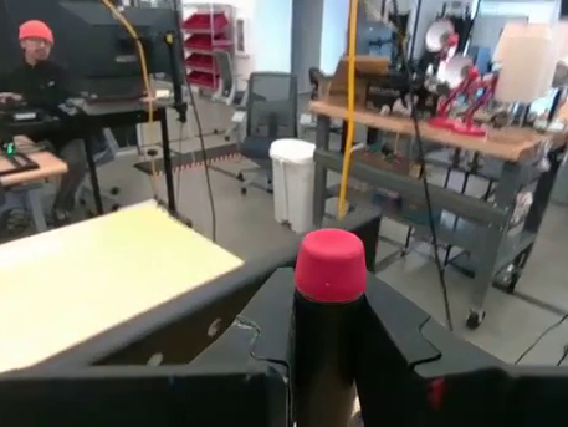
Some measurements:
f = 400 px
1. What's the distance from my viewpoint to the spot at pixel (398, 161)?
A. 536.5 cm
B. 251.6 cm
B.
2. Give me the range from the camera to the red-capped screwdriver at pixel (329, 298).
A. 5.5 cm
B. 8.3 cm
B.
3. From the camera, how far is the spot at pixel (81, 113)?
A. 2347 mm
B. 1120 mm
A.
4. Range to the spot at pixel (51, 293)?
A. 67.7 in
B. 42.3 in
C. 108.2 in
B.
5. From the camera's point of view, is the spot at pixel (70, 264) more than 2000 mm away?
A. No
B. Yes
A.
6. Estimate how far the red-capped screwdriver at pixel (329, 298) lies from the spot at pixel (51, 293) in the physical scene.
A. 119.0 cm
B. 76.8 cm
A.
